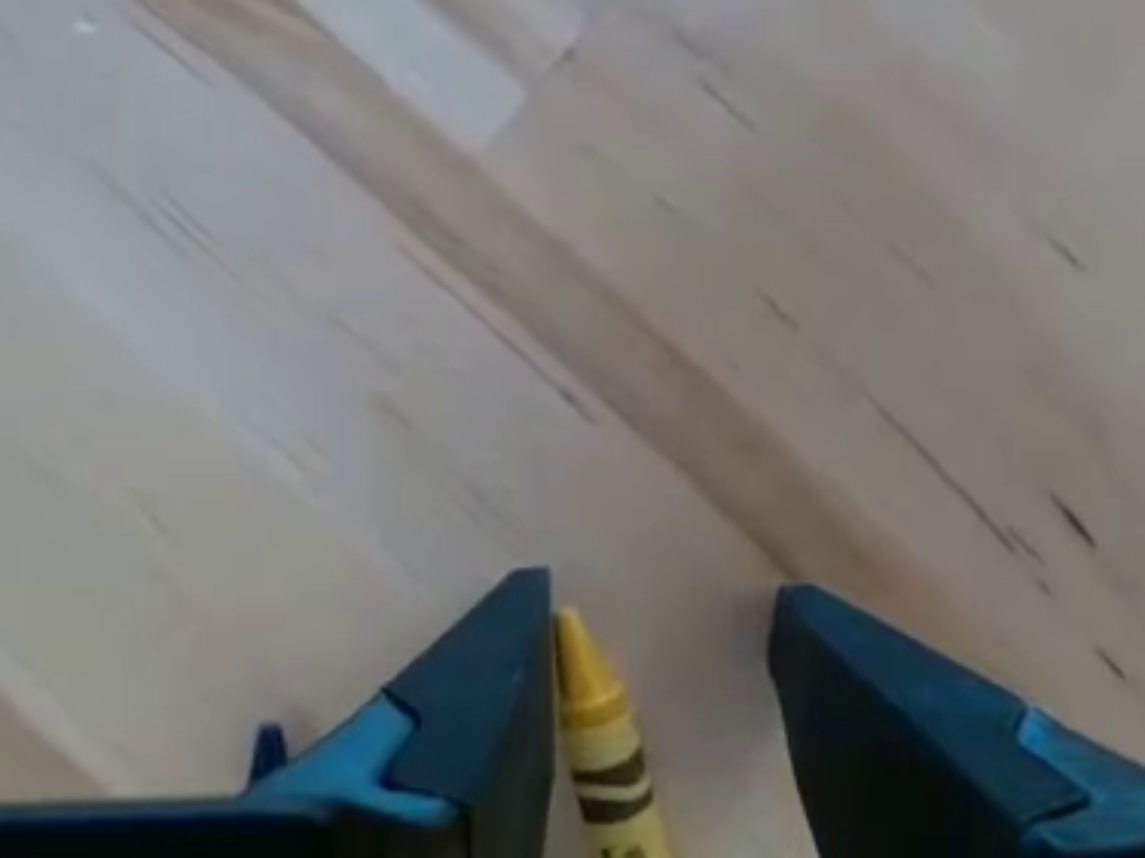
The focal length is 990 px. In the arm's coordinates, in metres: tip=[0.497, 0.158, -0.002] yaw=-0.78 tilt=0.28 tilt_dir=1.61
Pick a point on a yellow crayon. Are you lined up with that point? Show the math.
Yellow crayon: pixel (609, 798)
Where the gripper would land: (693, 619)
Offset right in the picture ≈ -0.008 m
Offset up in the picture ≈ -0.018 m
Picture right, in the arm's axes = (cos(yaw), sin(yaw)) = (cos(-0.78), sin(-0.78)) = (0.711, -0.703)
Picture up, in the arm's axes = (-sin(yaw), cos(yaw)) = (0.703, 0.711)
Move = offset right * picture right + offset up * picture up = -0.008 * (0.711, -0.703) + (-0.018) * (0.703, 0.711) = (-0.018, -0.007) m
Goal = tip + move = (0.497, 0.158) + (-0.018, -0.007) = (0.479, 0.151) m
Distance to move = sqrt((-0.018)^2 + (-0.007)^2) = 0.019 m
Lined up (within 0.02 m)? 0.019 < 0.02, so yes
